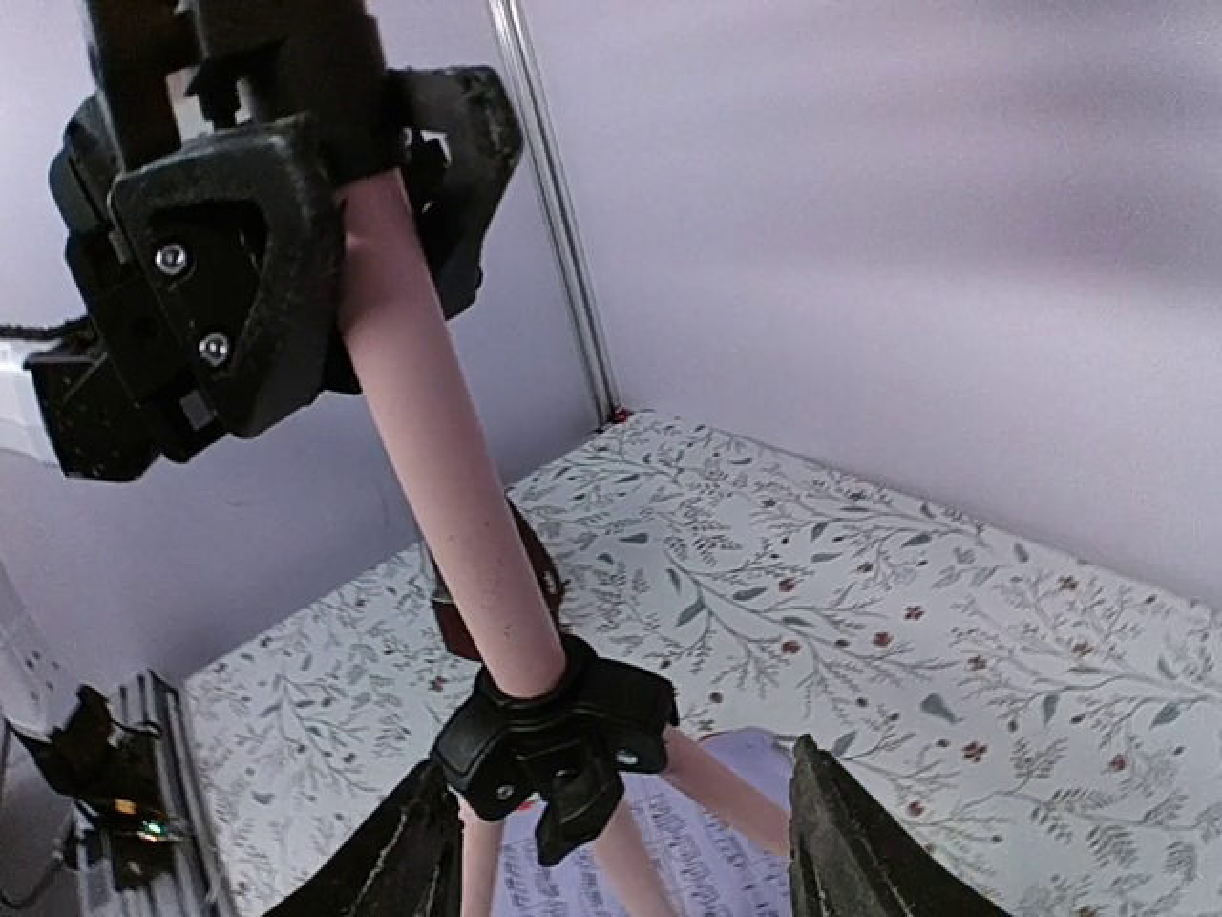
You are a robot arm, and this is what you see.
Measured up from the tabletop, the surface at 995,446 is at 7.9 cm.
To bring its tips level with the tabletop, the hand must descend 31.0 cm.
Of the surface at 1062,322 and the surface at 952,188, the surface at 952,188 is higher.
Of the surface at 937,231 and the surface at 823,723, the surface at 937,231 is higher.
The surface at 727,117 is 37.9 cm above the tabletop.
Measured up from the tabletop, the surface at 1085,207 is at 30.1 cm.
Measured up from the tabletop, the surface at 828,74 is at 40.8 cm.
